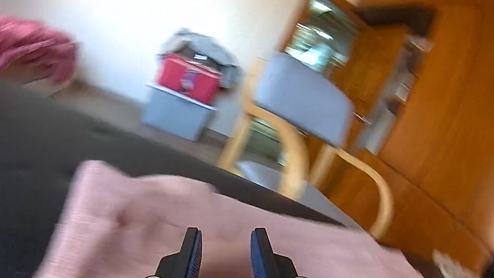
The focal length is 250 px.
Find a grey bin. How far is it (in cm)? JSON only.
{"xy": [170, 111], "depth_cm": 203.6}
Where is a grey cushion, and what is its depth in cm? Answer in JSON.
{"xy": [259, 174], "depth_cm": 81.4}
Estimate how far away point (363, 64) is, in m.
2.15
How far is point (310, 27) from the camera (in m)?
2.31
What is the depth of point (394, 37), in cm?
178.3
